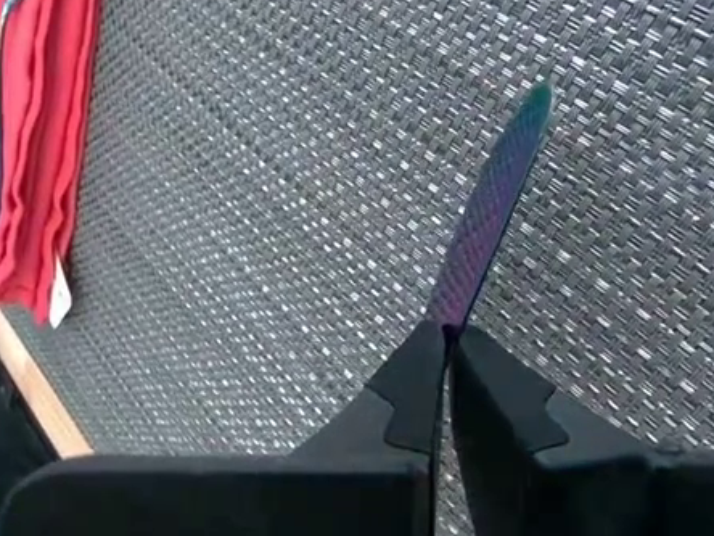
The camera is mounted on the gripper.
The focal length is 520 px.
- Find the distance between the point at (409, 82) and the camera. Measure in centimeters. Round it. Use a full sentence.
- The point at (409, 82) lies at roughly 14 centimeters from the camera.
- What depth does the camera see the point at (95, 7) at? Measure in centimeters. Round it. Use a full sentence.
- From where the picture was taken, the point at (95, 7) is about 23 centimeters away.
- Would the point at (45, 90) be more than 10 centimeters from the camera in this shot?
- yes
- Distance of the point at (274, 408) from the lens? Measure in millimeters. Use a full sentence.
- The camera sees the point at (274, 408) at a depth of 203 millimeters.
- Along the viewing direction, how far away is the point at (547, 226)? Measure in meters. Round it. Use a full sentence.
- The depth of the point at (547, 226) is 0.12 meters.
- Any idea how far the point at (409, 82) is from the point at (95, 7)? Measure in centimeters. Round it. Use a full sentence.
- Taking depth into account, the point at (409, 82) and the point at (95, 7) are 17 centimeters apart.
